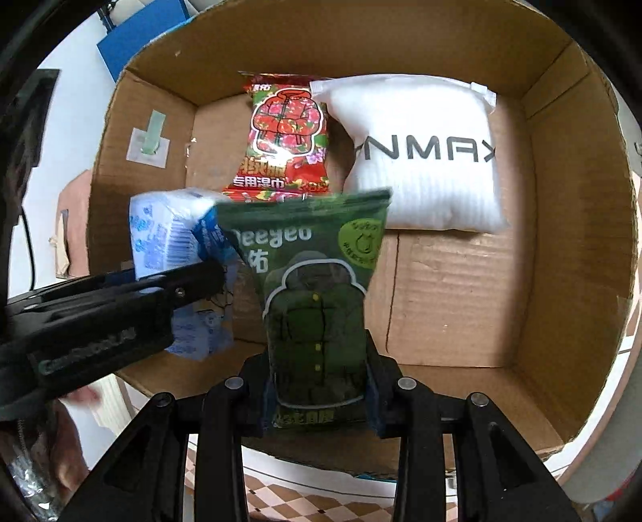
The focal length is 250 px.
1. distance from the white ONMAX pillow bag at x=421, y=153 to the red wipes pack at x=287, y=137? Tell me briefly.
Roughly 8.5 centimetres.
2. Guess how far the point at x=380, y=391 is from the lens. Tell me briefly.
I'd estimate 8.0 centimetres.
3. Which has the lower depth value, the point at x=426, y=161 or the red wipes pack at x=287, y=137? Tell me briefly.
The closer one is the point at x=426, y=161.
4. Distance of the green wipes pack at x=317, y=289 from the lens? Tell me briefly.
It's about 8.6 centimetres away.
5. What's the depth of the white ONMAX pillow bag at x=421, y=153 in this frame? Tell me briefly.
10.4 centimetres, roughly.
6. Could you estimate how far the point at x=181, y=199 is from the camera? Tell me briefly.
I'd estimate 11.2 centimetres.
